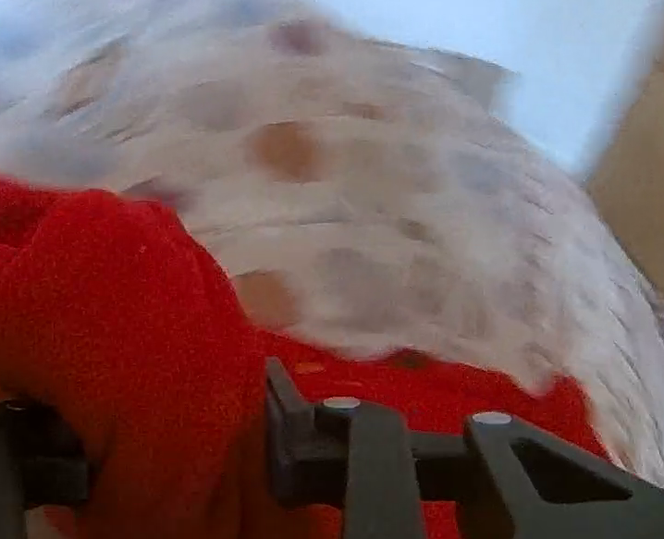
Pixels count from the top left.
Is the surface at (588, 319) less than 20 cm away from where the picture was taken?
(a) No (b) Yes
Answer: a
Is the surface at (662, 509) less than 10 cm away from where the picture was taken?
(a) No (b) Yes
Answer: b
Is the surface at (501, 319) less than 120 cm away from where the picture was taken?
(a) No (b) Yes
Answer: b
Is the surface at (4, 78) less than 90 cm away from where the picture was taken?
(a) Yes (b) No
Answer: a
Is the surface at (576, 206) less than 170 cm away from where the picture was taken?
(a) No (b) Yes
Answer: b
